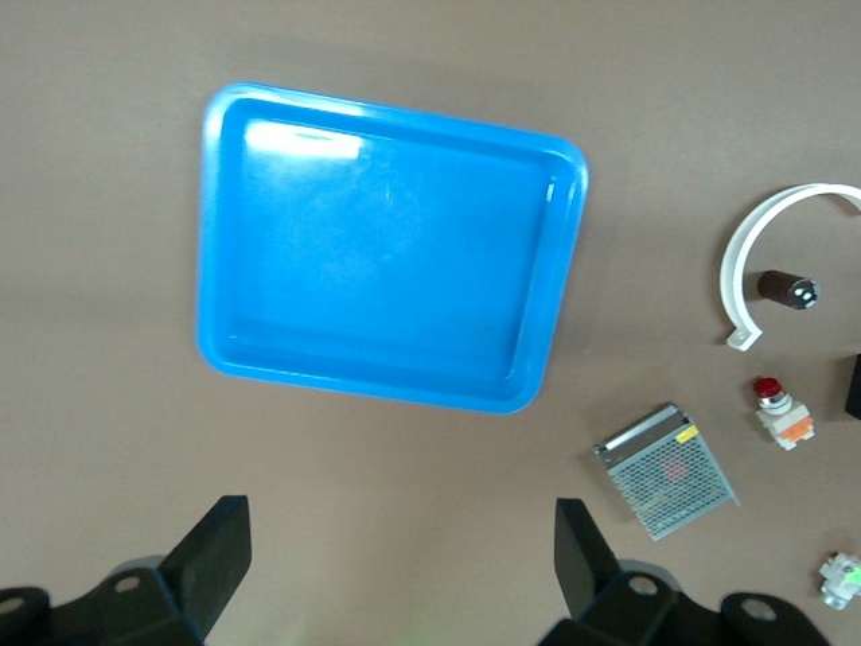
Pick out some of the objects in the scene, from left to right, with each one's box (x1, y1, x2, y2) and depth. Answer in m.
- blue plastic tray: [198, 83, 588, 413], 0.495 m
- metal power supply: [595, 404, 737, 540], 0.540 m
- white curved plastic part: [720, 183, 861, 351], 0.514 m
- dark brown cylinder: [757, 271, 821, 310], 0.478 m

